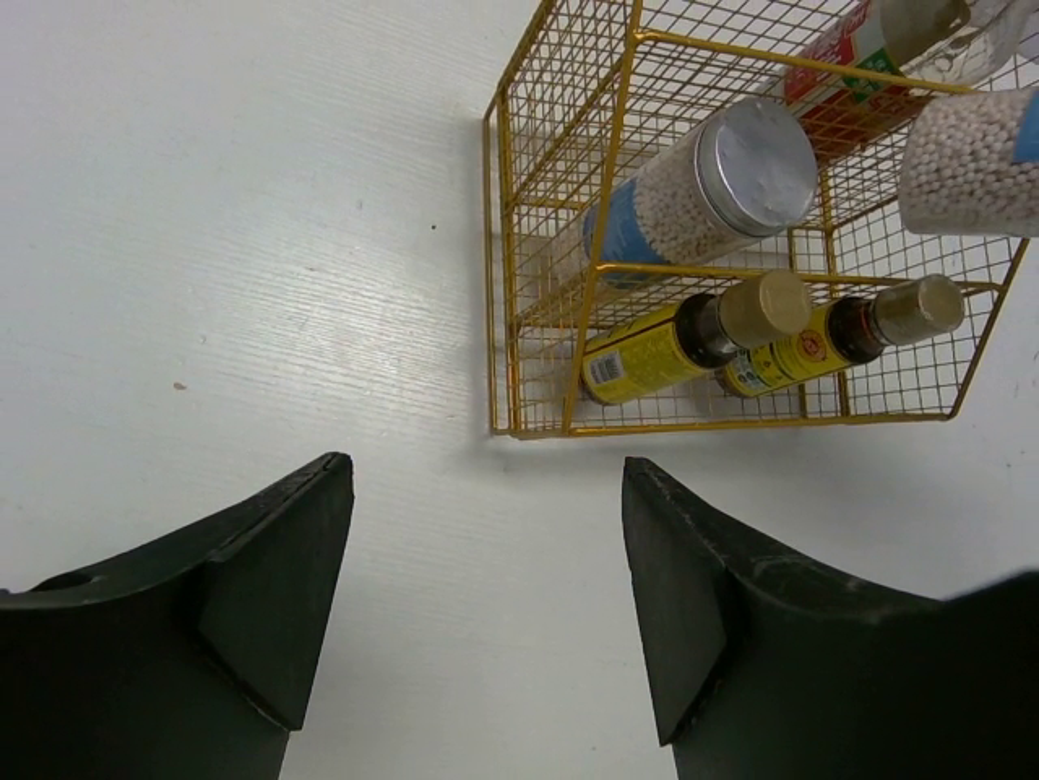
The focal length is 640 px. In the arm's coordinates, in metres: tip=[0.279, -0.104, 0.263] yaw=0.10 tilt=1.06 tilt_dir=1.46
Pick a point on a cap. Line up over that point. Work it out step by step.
Cap: at (763, 309)
Spot straight below the gripper: (355, 478)
Offset right in the picture ≈ 0.135 m
Offset up in the picture ≈ 0.067 m
Picture right, in the arm's axes = (cos(yaw), sin(yaw)) = (cos(0.10), sin(0.10)) = (0.995, 0.100)
Picture up, in the arm's axes = (-sin(yaw), cos(yaw)) = (-0.100, 0.995)
Move = offset right · picture right + offset up · picture up = 0.135 · (0.995, 0.100) + 0.067 · (-0.100, 0.995) = (0.128, 0.080) m
Goal = tip + move = (0.279, -0.104) + (0.128, 0.080) = (0.407, -0.024) m
Distance to move = √(0.128² + 0.080²) = 0.151 m
Lined up before moving (within 0.02 m)? 0.151 ≥ 0.02, so no
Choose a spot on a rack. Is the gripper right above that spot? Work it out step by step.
Rack: at (607, 80)
Spot straight below the gripper: (355, 478)
Offset right in the picture ≈ 0.073 m
Offset up in the picture ≈ 0.160 m
Picture right, in the arm's axes = (cos(yaw), sin(yaw)) = (cos(0.10), sin(0.10)) = (0.995, 0.100)
Picture up, in the arm's axes = (-sin(yaw), cos(yaw)) = (-0.100, 0.995)
Move = offset right · picture right + offset up · picture up = 0.073 · (0.995, 0.100) + 0.160 · (-0.100, 0.995) = (0.057, 0.167) m
Goal = tip + move = (0.279, -0.104) + (0.057, 0.167) = (0.336, 0.063) m
Distance to move = √(0.057² + 0.167²) = 0.176 m
Lined up (within 0.02 m)? 0.176 ≥ 0.02, so no
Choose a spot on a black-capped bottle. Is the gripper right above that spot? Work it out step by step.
Black-capped bottle: at (849, 332)
Spot straight below the gripper: (355, 478)
Offset right in the picture ≈ 0.225 m
Offset up in the picture ≈ 0.074 m
Picture right, in the arm's axes = (cos(yaw), sin(yaw)) = (cos(0.10), sin(0.10)) = (0.995, 0.100)
Picture up, in the arm's axes = (-sin(yaw), cos(yaw)) = (-0.100, 0.995)
Move = offset right · picture right + offset up · picture up = 0.225 · (0.995, 0.100) + 0.074 · (-0.100, 0.995) = (0.216, 0.096) m
Goal = tip + move = (0.279, -0.104) + (0.216, 0.096) = (0.495, -0.008) m
Distance to move = √(0.216² + 0.096²) = 0.236 m
Lined up (within 0.02 m)? 0.236 ≥ 0.02, so no
